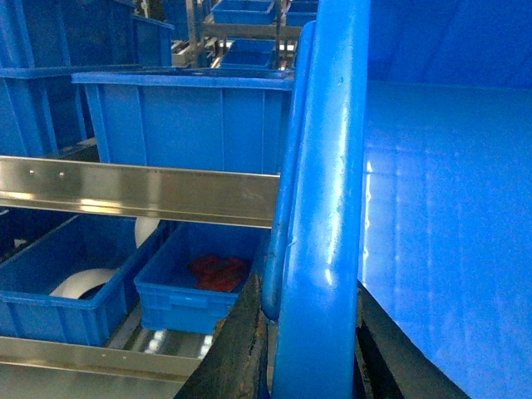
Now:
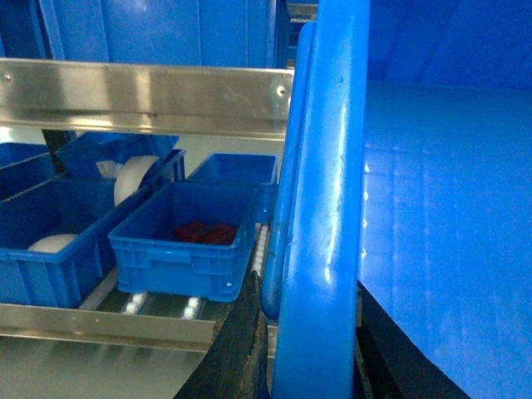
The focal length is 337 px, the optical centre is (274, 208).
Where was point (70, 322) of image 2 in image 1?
[100, 358]
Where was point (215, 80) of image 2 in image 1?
[236, 183]
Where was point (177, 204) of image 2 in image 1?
[192, 239]
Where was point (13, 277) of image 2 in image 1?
[52, 319]
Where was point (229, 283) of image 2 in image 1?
hidden
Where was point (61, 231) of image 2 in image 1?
[86, 264]
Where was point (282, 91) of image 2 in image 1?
hidden
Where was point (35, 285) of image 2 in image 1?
[70, 327]
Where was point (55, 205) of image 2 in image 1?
[81, 240]
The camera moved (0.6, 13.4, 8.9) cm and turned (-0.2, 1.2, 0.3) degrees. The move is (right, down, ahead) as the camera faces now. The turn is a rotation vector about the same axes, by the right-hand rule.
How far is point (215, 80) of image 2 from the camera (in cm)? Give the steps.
Match in image 1: (236, 183)
Lens distortion: small
With the camera's turn undone = (236, 183) rotated by (0.2, -1.2, -0.3) degrees = (229, 182)
Parallax in y = 182 - 80 = 102 px
Pixels from centre = 182 - 208 = -26 px
Depth = (focal length × move down - pixels from centre × move ahead) / parallax = (337 × 13.4 - (-26) × 8.9) / 102 = (4515.8 - (-231.4)) / 102 = 4747.2 / 102 = 46.5 cm
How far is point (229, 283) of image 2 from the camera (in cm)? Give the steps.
Match in image 1: hidden, so can't triangulate
Estimated depth ≈ 87.3 cm
